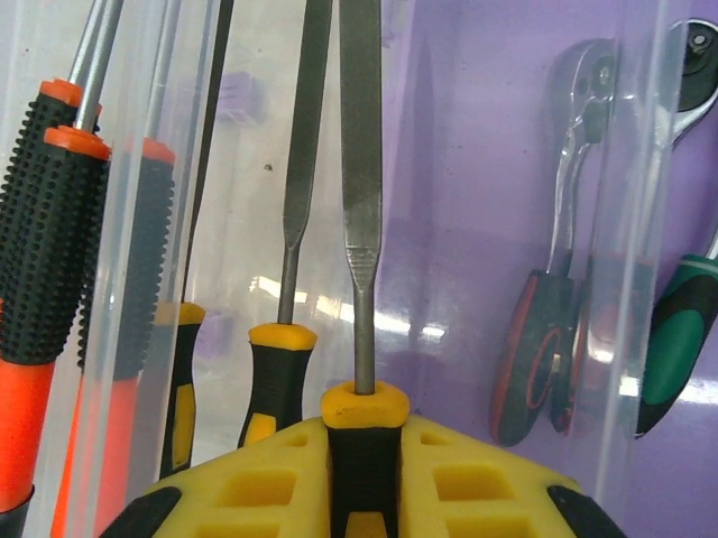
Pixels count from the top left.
Question: The yellow-handled screwdriver at x=360, y=258 to the spot at x=398, y=142, how far? Tell me briefly.
Answer: Straight line: 116 millimeters.

Question: Which is nearer to us in this shot, the spot at x=473, y=38 or the yellow-handled screwdriver at x=360, y=258? Tell me briefly.
Answer: The yellow-handled screwdriver at x=360, y=258 is closer.

Question: Give the depth of the spot at x=204, y=287 relative to the camera. Tell me briefly.
Answer: Roughly 214 millimeters.

Question: Need the closer of the spot at x=53, y=344 and the spot at x=686, y=256 to the camera. Tell me briefly.
Answer: Looks like the spot at x=53, y=344.

Question: Camera-to-spot at x=310, y=249 range? Tell me briefly.
Answer: Looks like 200 millimeters.

Question: Give the depth of the spot at x=450, y=205 relative to the camera. Tell me briefly.
Answer: 183 millimeters from the camera.

Question: Could you estimate how far the spot at x=398, y=142 is from the camera? Tell me briefly.
Answer: Looks like 190 millimeters.

